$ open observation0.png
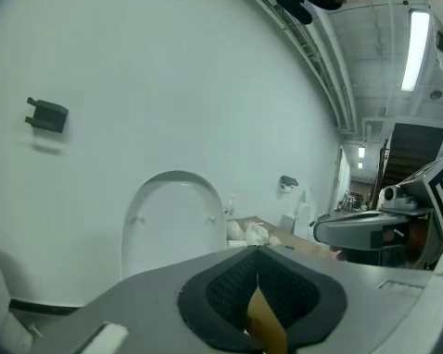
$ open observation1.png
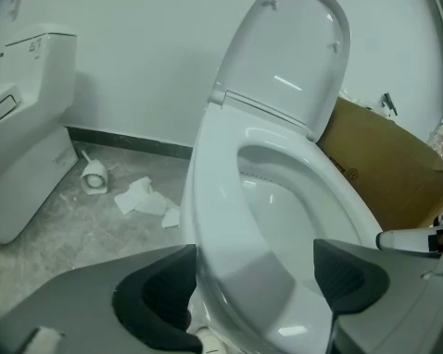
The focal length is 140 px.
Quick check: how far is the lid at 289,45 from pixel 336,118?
The estimated distance from pixel 336,118 to the lid at 289,45 is 284 millimetres.
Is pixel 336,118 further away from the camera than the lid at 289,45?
Yes
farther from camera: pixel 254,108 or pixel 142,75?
Between pixel 254,108 and pixel 142,75, the more distant from the lens is pixel 142,75.
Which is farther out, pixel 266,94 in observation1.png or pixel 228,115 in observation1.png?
Of pixel 266,94 in observation1.png and pixel 228,115 in observation1.png, the more remote from the camera is pixel 266,94 in observation1.png.
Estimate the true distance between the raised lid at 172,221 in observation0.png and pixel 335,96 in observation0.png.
A straight line from the raised lid at 172,221 in observation0.png to pixel 335,96 in observation0.png would be 2692 millimetres long.
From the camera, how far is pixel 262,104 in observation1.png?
Seen from the camera, pixel 262,104 in observation1.png lies at a depth of 383 millimetres.
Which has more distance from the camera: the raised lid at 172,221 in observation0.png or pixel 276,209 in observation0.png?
Depth comparison of pixel 276,209 in observation0.png and the raised lid at 172,221 in observation0.png: the farther is pixel 276,209 in observation0.png.
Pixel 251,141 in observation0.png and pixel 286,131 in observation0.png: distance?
The actual distance between pixel 251,141 in observation0.png and pixel 286,131 in observation0.png is close to 517 millimetres.
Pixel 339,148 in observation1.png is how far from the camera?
The camera sees pixel 339,148 in observation1.png at a depth of 331 millimetres.
